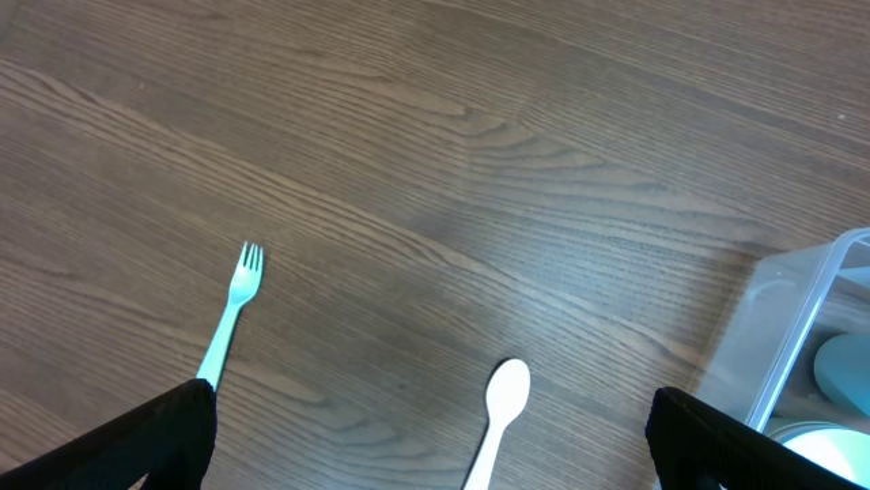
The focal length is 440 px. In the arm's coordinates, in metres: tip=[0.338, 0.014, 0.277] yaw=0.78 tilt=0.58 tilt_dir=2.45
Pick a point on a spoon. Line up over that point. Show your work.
Spoon: pixel (509, 385)
Where the gripper would land: (455, 325)
Error right in the image ≈ 0.044 m
Error up in the image ≈ -0.048 m
Image right, in the arm's axes = (cos(yaw), sin(yaw)) = (cos(0.78), sin(0.78)) = (0.711, 0.703)
Image up, in the arm's axes = (-sin(yaw), cos(yaw)) = (-0.703, 0.711)
Move = error right × image right + error up × image up = 0.044 × (0.711, 0.703) + (-0.048) × (-0.703, 0.711) = (0.065, -0.003) m
Target = tip + move = (0.338, 0.014) + (0.065, -0.003) = (0.403, 0.011) m
Length of the move = √(0.065² + (-0.003)²) = 0.065 m
Lined up to begin with (within 0.02 m)? 0.065 ≥ 0.02, so no
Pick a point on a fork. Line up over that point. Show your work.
Fork: pixel (249, 270)
Where the gripper would land: (455, 325)
Error right in the image ≈ -0.182 m
Error up in the image ≈ 0.045 m
Image right, in the arm's axes = (cos(yaw), sin(yaw)) = (cos(0.78), sin(0.78)) = (0.711, 0.703)
Image up, in the arm's axes = (-sin(yaw), cos(yaw)) = (-0.703, 0.711)
Move = error right × image right + error up × image up = -0.182 × (0.711, 0.703) + 0.045 × (-0.703, 0.711) = (-0.161, -0.096) m
Target = tip + move = (0.338, 0.014) + (-0.161, -0.096) = (0.177, -0.082) m
Length of the move = √((-0.161)² + (-0.096)²) = 0.187 m
Lined up to begin with (within 0.02 m)? 0.187 ≥ 0.02, so no
